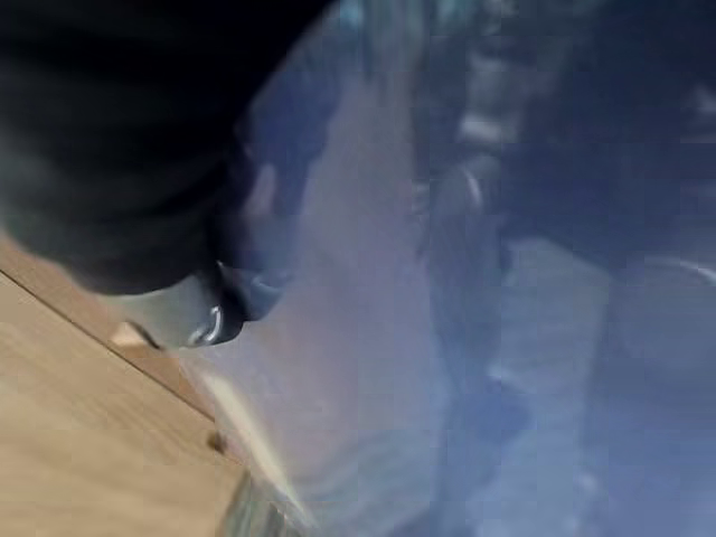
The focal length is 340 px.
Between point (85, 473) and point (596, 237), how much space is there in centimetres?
60.0

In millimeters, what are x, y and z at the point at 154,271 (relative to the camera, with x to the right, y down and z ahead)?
(-45, -2, 80)

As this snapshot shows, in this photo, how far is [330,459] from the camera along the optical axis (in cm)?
13.4

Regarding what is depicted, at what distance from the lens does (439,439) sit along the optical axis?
0.363 ft

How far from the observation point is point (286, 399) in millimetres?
136

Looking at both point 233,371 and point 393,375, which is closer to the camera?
point 393,375

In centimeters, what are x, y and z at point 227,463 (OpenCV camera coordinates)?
(-22.6, 34.5, 64.6)

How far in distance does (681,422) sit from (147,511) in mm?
650

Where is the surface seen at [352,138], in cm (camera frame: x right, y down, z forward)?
(0.1, -3.0, 7.0)

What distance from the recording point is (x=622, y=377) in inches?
3.24

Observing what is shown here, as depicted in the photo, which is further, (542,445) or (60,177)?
(542,445)

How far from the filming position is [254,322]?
4.40 inches

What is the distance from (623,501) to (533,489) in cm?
2.4

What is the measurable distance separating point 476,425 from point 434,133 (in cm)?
8.1

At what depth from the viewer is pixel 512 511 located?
12.6cm

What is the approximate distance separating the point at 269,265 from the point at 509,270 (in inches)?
2.53

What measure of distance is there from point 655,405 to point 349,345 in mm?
82

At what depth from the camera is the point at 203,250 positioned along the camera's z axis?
0.087 m

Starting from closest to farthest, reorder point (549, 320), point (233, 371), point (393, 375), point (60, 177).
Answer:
point (60, 177) → point (549, 320) → point (393, 375) → point (233, 371)

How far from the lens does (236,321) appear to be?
108mm

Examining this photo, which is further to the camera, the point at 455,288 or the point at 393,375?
the point at 393,375

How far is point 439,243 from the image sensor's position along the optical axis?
8.0 cm

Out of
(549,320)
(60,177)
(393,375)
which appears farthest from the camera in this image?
(393,375)
